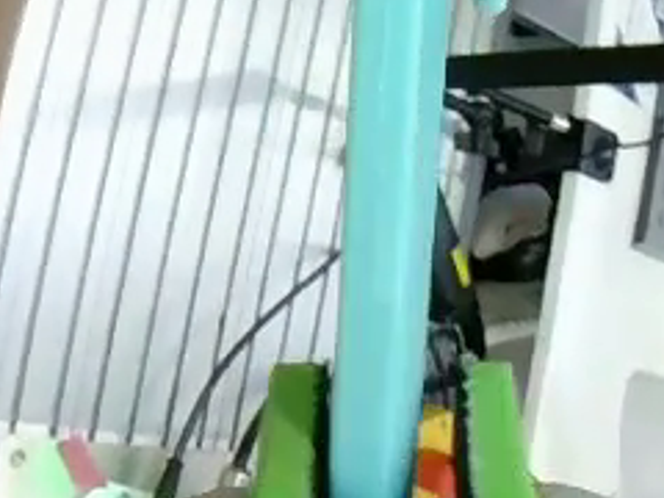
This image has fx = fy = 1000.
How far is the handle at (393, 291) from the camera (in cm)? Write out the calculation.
Physical size ≈ 1.0 cm
Edges: (341, 288), (427, 293)
Apparent size = √((427 − 341)² + (293 − 288)²) = 86 px
Distance from the camera = focal length × physical size / apparent size = 1000 × 1.0 / 86 = 11.6 cm
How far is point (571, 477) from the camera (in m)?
0.834
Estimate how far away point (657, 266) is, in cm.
91.6
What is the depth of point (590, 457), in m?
0.853
